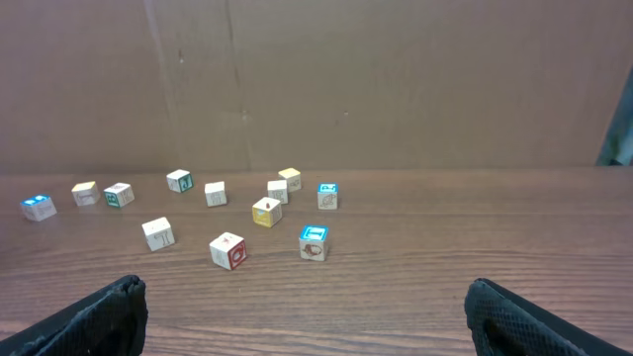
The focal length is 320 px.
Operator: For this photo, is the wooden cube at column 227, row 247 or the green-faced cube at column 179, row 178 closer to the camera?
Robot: wooden cube
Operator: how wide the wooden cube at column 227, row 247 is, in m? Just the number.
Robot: 0.047
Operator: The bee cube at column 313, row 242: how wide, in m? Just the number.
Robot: 0.033
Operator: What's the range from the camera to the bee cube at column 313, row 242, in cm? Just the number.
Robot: 38.4
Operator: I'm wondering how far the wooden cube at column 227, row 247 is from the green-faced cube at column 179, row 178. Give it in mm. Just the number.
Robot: 248
